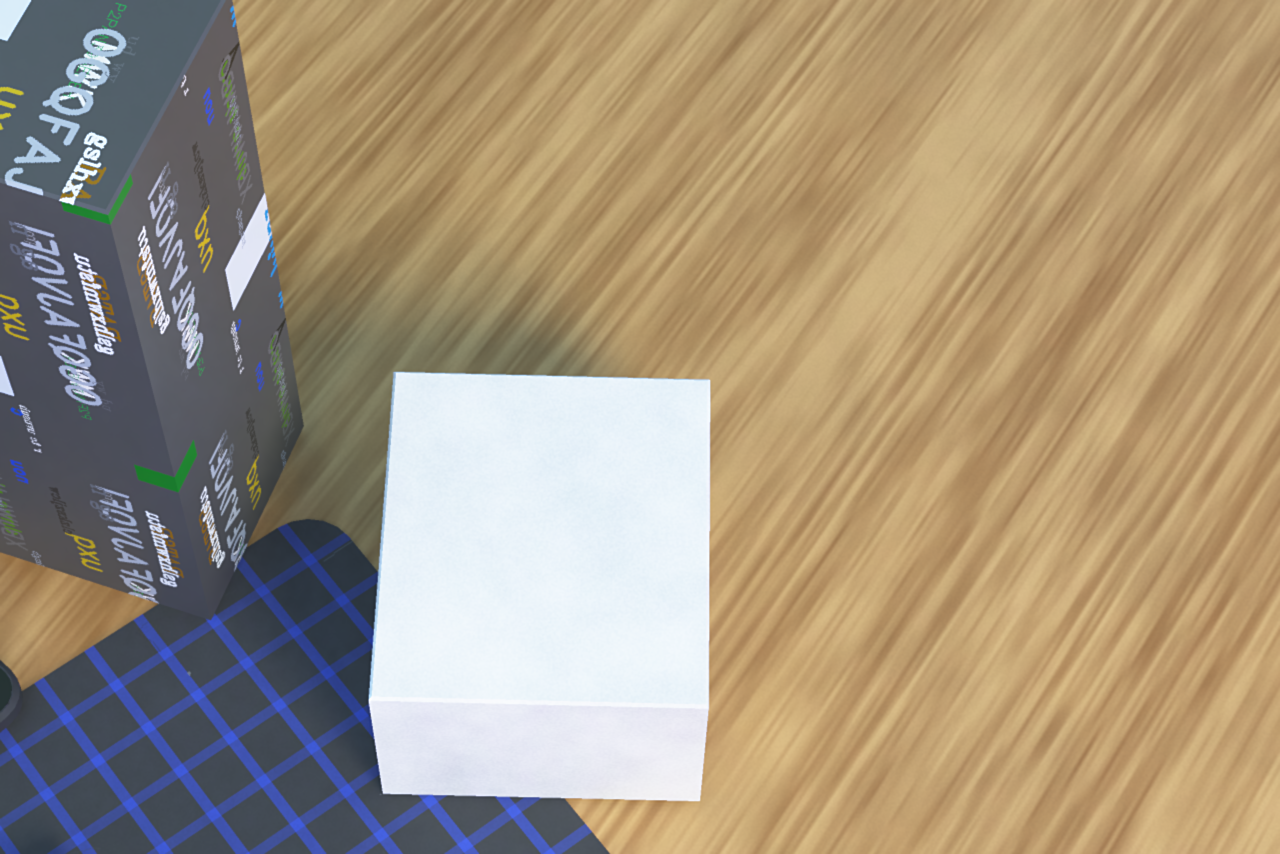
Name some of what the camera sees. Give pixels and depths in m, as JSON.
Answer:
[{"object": "box", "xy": [544, 587], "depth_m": 0.745}]

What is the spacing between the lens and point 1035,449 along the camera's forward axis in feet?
2.775

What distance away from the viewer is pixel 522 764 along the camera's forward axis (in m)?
0.761

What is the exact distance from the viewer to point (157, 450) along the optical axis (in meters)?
0.725

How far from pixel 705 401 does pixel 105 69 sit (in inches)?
8.19

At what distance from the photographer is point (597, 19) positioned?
93.1 cm

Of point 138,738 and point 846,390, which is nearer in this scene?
point 138,738

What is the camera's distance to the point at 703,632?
2.424 feet

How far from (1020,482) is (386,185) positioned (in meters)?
0.229

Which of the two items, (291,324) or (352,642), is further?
(291,324)

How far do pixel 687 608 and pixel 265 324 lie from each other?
147 millimetres

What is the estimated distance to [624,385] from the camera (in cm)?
77.9

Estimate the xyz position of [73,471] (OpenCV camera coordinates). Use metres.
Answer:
(-0.157, 0.012, 0.754)

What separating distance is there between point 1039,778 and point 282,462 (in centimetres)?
24.7

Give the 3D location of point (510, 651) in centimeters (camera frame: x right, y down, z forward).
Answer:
(-3.5, 6.1, 73.5)

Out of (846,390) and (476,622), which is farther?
(846,390)

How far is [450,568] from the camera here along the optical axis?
74.7 cm

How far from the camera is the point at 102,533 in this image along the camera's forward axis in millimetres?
782
